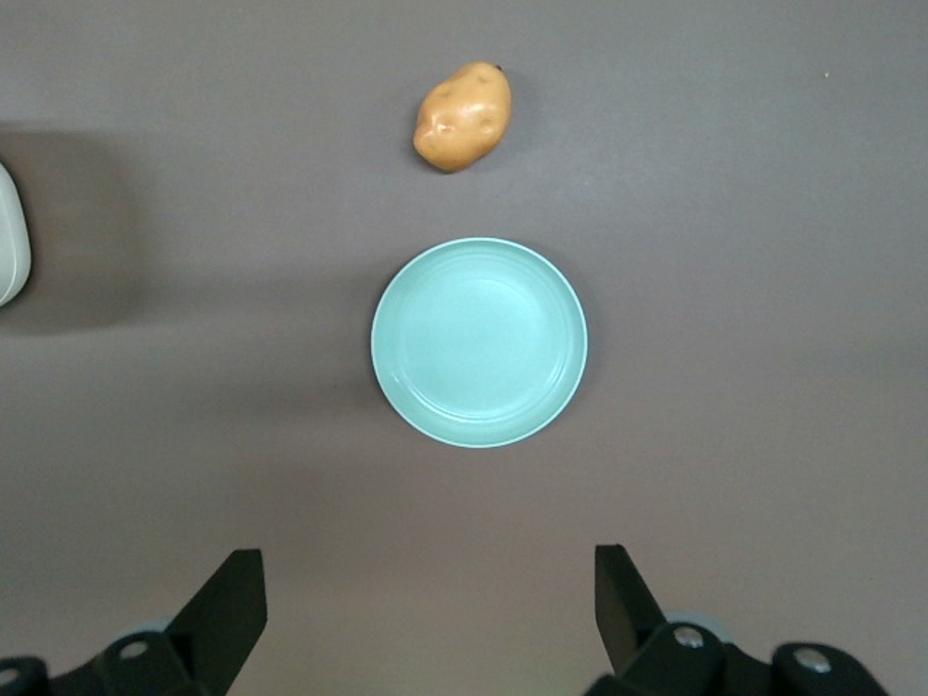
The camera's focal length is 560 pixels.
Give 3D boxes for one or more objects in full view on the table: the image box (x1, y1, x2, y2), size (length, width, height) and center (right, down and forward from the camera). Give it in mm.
turquoise plate: [371, 238, 587, 448], [193, 192, 17], [15, -3, 525] mm

